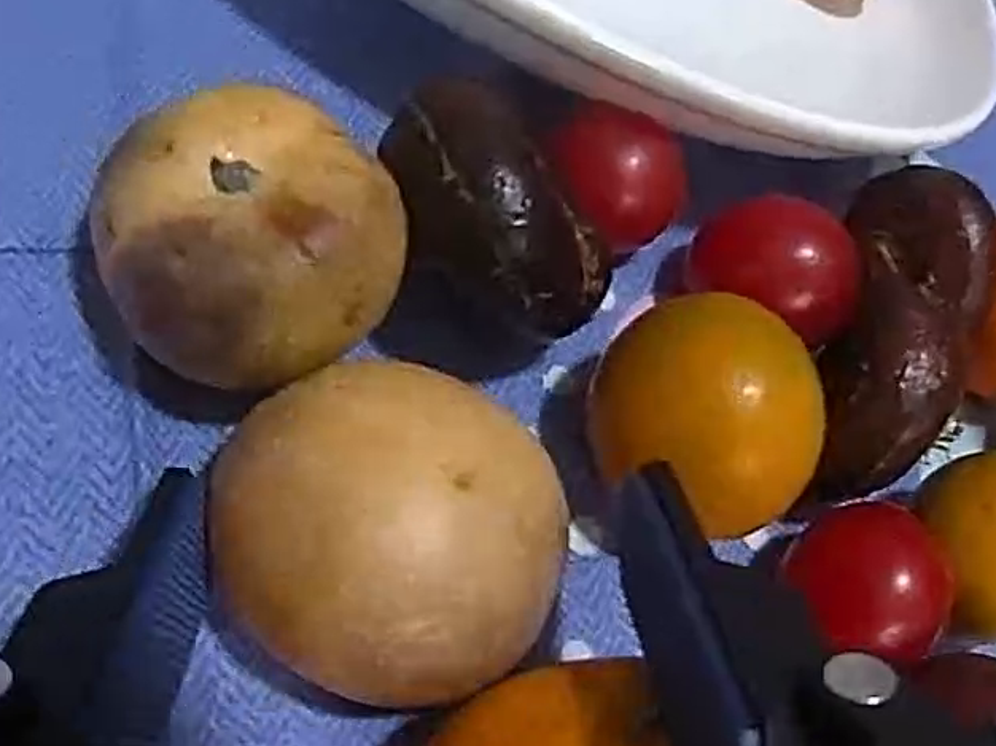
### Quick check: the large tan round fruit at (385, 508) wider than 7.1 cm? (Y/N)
N.

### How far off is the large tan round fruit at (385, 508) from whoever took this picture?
10.5 cm.

